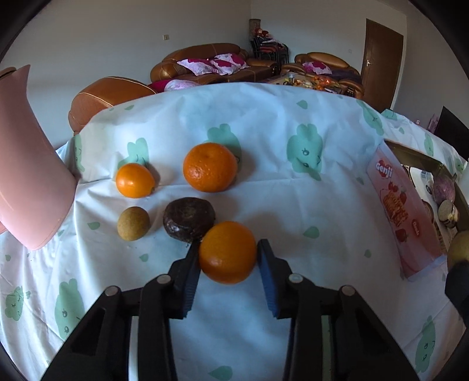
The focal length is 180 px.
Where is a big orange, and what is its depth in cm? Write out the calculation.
Location: (210, 167)
Edges: (183, 165), (238, 170)
Size in pixels = sqrt((238 - 183)**2 + (170 - 165)**2) = 55 px
True size ~ 4.8 cm
Distance from the camera = focal length * true size / size in pixels = 180 * 4.8 / 55 = 15.7 cm
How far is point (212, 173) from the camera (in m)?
0.145
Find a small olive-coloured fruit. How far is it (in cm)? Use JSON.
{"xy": [133, 223], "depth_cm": 12.4}
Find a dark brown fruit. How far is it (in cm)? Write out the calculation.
Location: (189, 218)
Edges: (163, 220), (215, 220)
Size in pixels = 215 - 163 = 52 px
True size ~ 3.8 cm
Distance from the camera = focal length * true size / size in pixels = 180 * 3.8 / 52 = 13.2 cm
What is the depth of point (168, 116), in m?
0.173
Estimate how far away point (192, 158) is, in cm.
14.6
